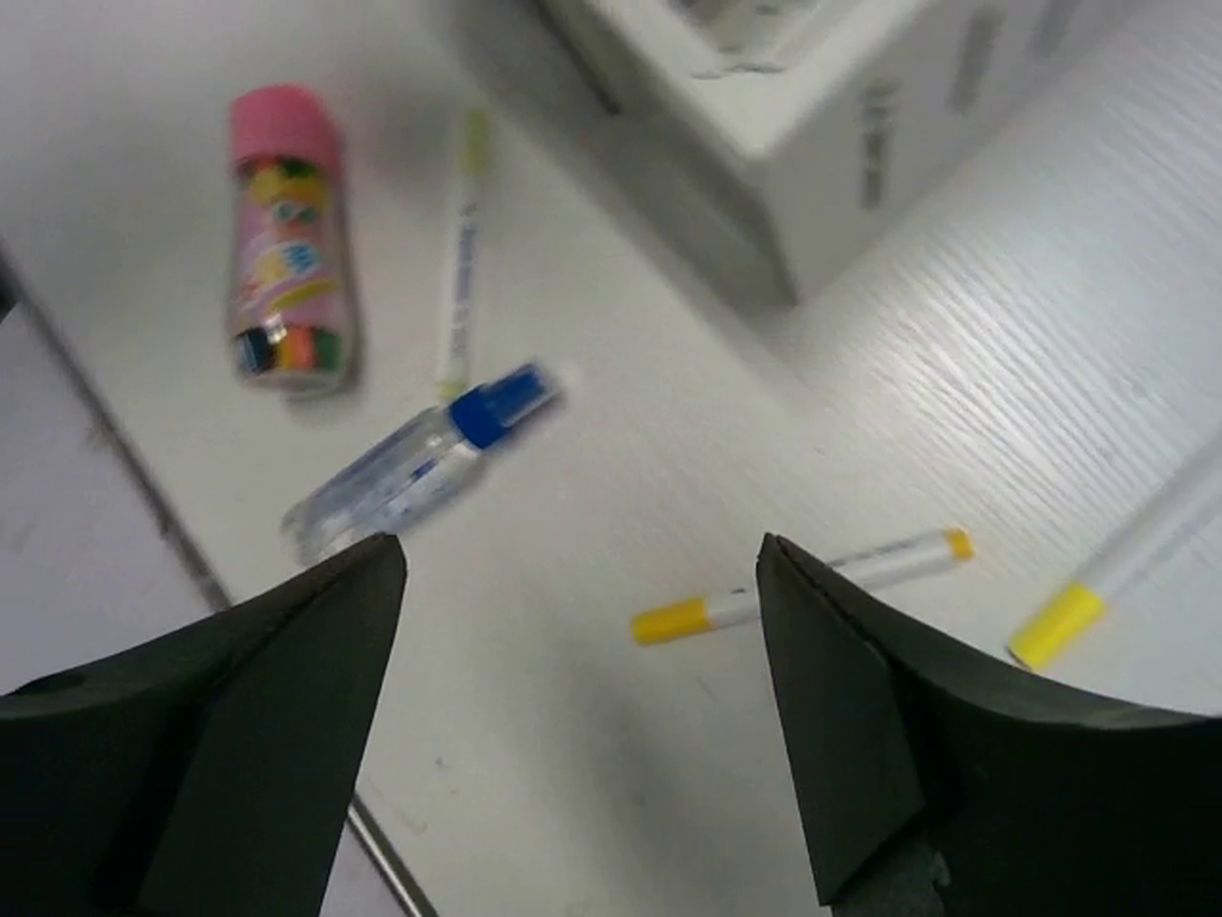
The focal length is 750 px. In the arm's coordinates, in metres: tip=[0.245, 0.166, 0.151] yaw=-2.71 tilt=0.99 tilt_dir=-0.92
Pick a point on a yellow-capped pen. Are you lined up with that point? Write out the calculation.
Yellow-capped pen: pixel (732, 608)
Spot straight below the gripper: (711, 540)
Gap right in the image: about 0.008 m
Gap up in the image: about -0.025 m
Image right, in the arm's axes = (cos(yaw), sin(yaw)) = (cos(-2.71), sin(-2.71)) = (-0.908, -0.418)
Image up, in the arm's axes = (-sin(yaw), cos(yaw)) = (0.418, -0.908)
Move = gap right * image right + gap up * image up = 0.008 * (-0.908, -0.418) + (-0.025) * (0.418, -0.908) = (-0.018, 0.019) m
Target = tip + move = (0.245, 0.166) + (-0.018, 0.019) = (0.227, 0.185) m
Distance to move = sqrt((-0.018)^2 + 0.019^2) = 0.026 m
Lined up (within 0.02 m)? 0.026 >= 0.02, so no
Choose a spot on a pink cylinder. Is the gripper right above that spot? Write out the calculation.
Pink cylinder: pixel (289, 241)
Spot straight below the gripper: (711, 540)
Gap right in the image: about -0.165 m
Gap up in the image: about 0.119 m
Image right, in the arm's axes = (cos(yaw), sin(yaw)) = (cos(-2.71), sin(-2.71)) = (-0.908, -0.418)
Image up, in the arm's axes = (-sin(yaw), cos(yaw)) = (0.418, -0.908)
Move = gap right * image right + gap up * image up = -0.165 * (-0.908, -0.418) + 0.119 * (0.418, -0.908) = (0.200, -0.039) m
Target = tip + move = (0.245, 0.166) + (0.200, -0.039) = (0.445, 0.127) m
Distance to move = sqrt(0.200^2 + (-0.039)^2) = 0.204 m
Lined up (within 0.02 m)? 0.204 >= 0.02, so no
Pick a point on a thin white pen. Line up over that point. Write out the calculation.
Thin white pen: pixel (459, 260)
Spot straight below the gripper: (711, 540)
Gap right in the image: about -0.108 m
Gap up in the image: about 0.117 m
Image right, in the arm's axes = (cos(yaw), sin(yaw)) = (cos(-2.71), sin(-2.71)) = (-0.908, -0.418)
Image up, in the arm's axes = (-sin(yaw), cos(yaw)) = (0.418, -0.908)
Move = gap right * image right + gap up * image up = -0.108 * (-0.908, -0.418) + 0.117 * (0.418, -0.908) = (0.147, -0.061) m
Target = tip + move = (0.245, 0.166) + (0.147, -0.061) = (0.392, 0.105) m
Distance to move = sqrt(0.147^2 + (-0.061)^2) = 0.159 m
Lined up before moving (within 0.02 m)? 0.159 >= 0.02, so no
